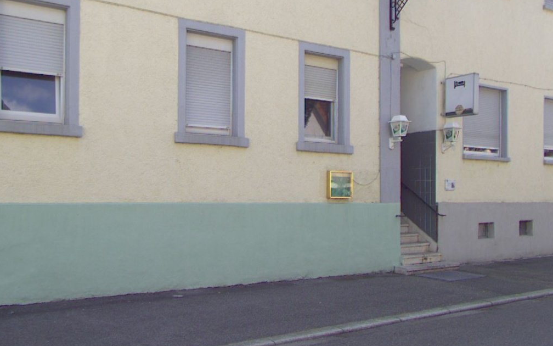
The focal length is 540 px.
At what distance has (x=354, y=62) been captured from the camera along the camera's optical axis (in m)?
10.2

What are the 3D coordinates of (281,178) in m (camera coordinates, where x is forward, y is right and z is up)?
(9.06, 0.06, -0.09)

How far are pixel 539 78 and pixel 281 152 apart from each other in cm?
833

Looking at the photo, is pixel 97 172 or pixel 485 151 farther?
pixel 485 151

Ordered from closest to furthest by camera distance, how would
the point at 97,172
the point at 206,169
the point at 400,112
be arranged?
the point at 97,172
the point at 206,169
the point at 400,112

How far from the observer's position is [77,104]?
698cm

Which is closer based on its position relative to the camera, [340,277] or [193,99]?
[193,99]

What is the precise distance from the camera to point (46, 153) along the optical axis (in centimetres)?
673

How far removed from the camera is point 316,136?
9.86m

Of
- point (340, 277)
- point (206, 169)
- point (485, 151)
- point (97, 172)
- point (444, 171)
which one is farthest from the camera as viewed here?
point (485, 151)

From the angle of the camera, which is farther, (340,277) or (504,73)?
(504,73)

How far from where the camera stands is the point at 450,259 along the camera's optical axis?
11252 mm

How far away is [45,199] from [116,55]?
214 cm

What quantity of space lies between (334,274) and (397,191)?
3.36 meters

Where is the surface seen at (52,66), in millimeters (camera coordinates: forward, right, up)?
(6978, -2998, 1376)

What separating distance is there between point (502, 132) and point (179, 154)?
850 centimetres

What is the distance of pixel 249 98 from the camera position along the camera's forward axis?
870 cm

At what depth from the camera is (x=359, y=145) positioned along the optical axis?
404 inches

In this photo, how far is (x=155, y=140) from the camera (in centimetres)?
768

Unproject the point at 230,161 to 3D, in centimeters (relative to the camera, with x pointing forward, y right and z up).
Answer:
(847, -73, 17)

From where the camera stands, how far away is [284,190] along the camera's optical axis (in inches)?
359

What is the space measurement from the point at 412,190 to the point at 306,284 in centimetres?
431

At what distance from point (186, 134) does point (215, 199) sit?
1.06 meters
